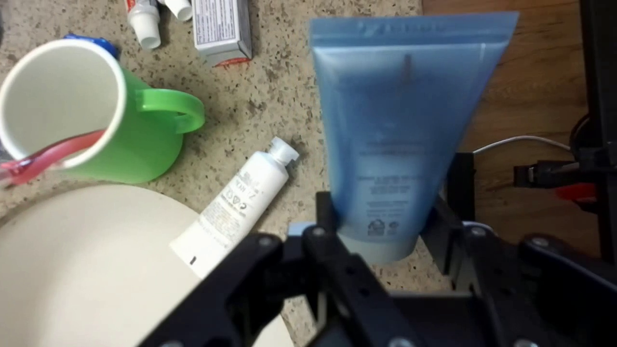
Any idea how far the sink at (97, 274) is from the pink toothbrush at (73, 145)?
5 inches
Tell me the distance between the camera and the green mug.
9 inches
The length of the white tube is what?
4 inches
How about the white tube, does it exceed 2 inches across?
no
What's the straight distance from the white tube at (236, 207) over to the green mug at (154, 140)?
3 inches
Which sits in front relative to the camera, the pink toothbrush or the white tube?
the pink toothbrush
Quick one: depth of the sink?
11 inches
